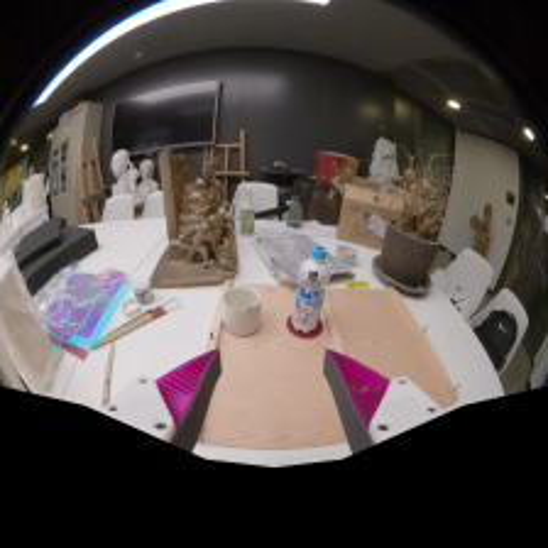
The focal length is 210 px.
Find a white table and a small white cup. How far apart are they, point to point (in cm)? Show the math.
White table: at (155, 355), depth ≈ 38.4 cm
Small white cup: at (243, 311), depth ≈ 43.1 cm
Difference in the image plane ≈ 21.8 cm
Depth difference = 43.1 - 38.4 = 4.7 cm
Total distance = √(difference in the image plane² + depth difference²) = √(21.8² + 4.7²) = 22.3 cm
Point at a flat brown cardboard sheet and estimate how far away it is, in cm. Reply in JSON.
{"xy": [294, 368], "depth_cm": 40.6}
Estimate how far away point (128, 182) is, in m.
1.92
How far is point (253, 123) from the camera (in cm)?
201.7
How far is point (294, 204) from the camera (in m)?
1.03
